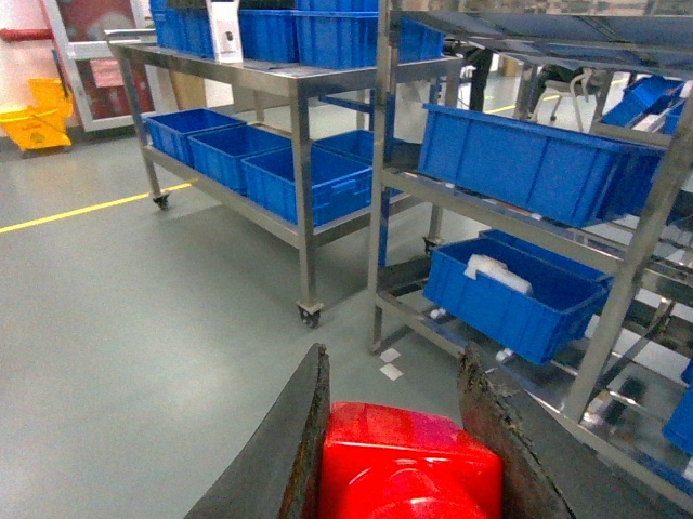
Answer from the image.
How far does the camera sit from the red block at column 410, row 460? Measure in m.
Approximately 0.08 m.
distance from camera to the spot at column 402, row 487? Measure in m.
Depth: 0.07 m.
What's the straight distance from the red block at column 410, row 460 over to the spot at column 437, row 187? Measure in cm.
approx 104 cm
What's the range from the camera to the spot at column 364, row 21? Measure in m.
It's 1.33 m away.
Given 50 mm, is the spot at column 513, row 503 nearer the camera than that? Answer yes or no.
no
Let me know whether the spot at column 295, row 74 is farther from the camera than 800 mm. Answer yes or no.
yes
